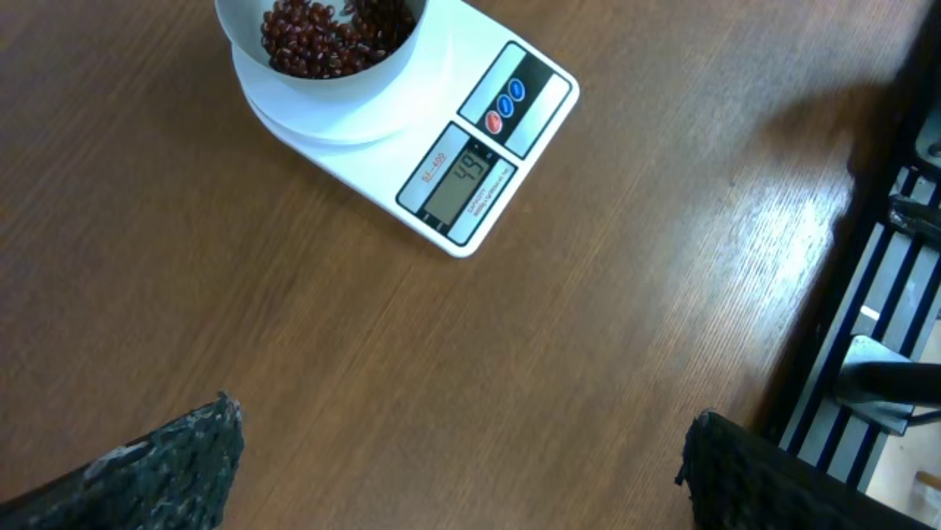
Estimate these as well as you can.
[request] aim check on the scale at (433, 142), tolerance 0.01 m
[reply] no
